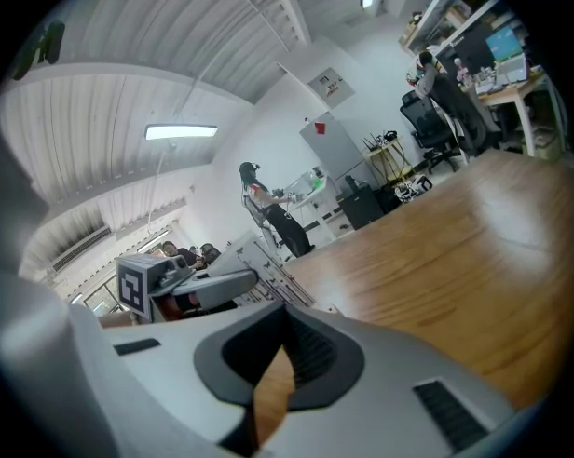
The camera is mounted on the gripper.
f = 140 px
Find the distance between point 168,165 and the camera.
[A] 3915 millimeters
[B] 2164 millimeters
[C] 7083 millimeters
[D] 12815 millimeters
[B] 2164 millimeters
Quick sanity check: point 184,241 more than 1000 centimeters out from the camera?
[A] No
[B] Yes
[A] No
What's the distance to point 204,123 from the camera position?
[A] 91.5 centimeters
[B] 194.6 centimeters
[B] 194.6 centimeters
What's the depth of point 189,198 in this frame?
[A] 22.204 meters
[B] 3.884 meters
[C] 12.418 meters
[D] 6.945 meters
[B] 3.884 meters
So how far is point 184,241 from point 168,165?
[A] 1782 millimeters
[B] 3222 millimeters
[B] 3222 millimeters
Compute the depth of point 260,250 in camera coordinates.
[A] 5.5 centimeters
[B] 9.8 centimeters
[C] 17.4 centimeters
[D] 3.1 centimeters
[C] 17.4 centimeters
